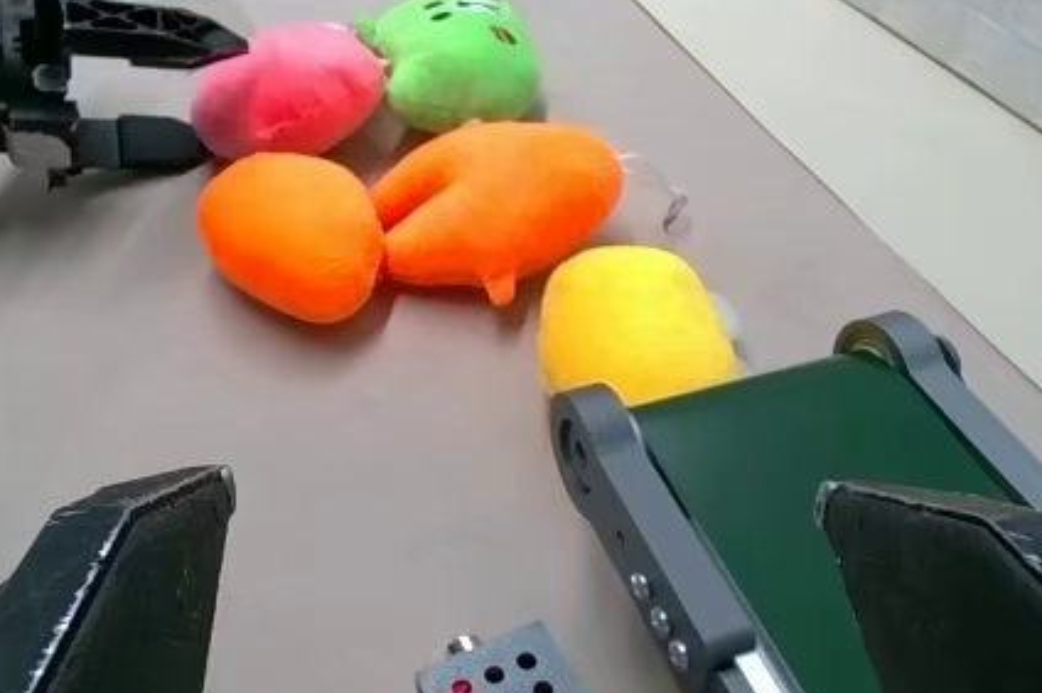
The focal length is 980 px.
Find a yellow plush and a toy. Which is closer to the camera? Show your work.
Yellow plush: at (632, 323), depth ≈ 33.6 cm
Toy: at (458, 47), depth ≈ 45.7 cm
Compare the depths: 33.6 < 45.7
Answer: yellow plush
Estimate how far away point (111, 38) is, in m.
0.418
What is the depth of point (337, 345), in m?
0.388
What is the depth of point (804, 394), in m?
0.281
